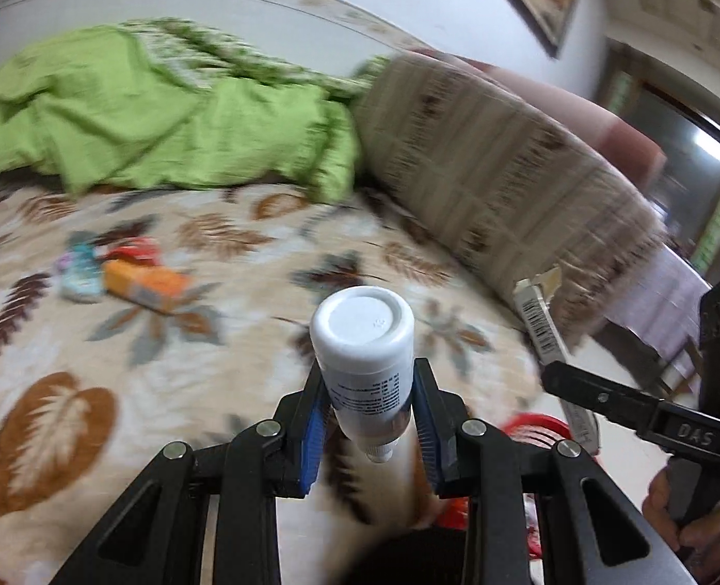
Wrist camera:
How far is pixel [199, 180] from pixel [486, 260]? Report lengths in cm. Tell me briefly. I'd say 60.3 cm.
Depth to pixel [347, 70], please. Report lengths in cm. Tell me briefly. 95.2 cm from the camera.
closer one? pixel [199, 180] / pixel [343, 310]
Tell me briefly. Pixel [343, 310] is nearer.
